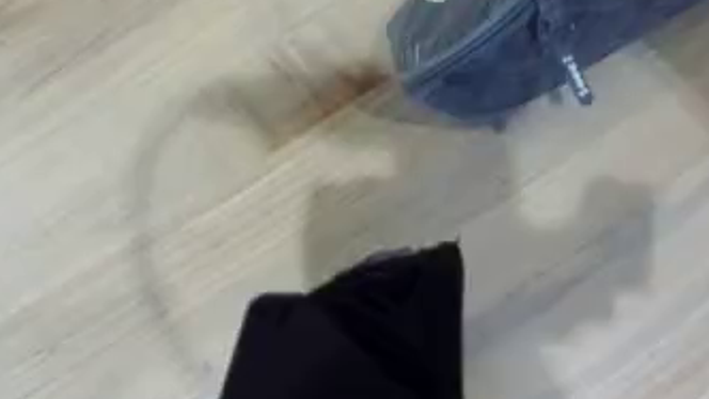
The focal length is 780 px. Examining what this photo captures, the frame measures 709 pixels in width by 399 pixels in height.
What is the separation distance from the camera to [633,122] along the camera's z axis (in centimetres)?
43.0

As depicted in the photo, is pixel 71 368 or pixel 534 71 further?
pixel 71 368

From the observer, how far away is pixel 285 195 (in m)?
0.432

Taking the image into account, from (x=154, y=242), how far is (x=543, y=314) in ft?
0.711

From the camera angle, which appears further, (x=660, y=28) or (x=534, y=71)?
(x=660, y=28)

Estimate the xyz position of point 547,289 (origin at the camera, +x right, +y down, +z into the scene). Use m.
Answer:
(0.111, 0.052, 0.435)

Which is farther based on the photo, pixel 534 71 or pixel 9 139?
pixel 9 139

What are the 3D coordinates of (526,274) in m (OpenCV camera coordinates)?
(0.098, 0.043, 0.434)

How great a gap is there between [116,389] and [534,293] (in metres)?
0.233

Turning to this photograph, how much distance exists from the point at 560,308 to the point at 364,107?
0.523 feet

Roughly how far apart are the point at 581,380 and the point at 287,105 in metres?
0.229

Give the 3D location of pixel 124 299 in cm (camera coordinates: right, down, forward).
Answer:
(-11.9, 5.3, 43.4)

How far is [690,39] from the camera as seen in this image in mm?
428

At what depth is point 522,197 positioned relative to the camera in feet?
1.418

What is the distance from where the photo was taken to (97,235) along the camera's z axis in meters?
0.432

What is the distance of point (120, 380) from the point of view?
0.436 metres

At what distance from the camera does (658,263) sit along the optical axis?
1.424 feet

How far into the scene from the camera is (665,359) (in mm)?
437

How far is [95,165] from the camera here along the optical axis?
431 millimetres

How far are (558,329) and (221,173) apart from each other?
8.16 inches

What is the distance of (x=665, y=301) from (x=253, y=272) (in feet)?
0.775
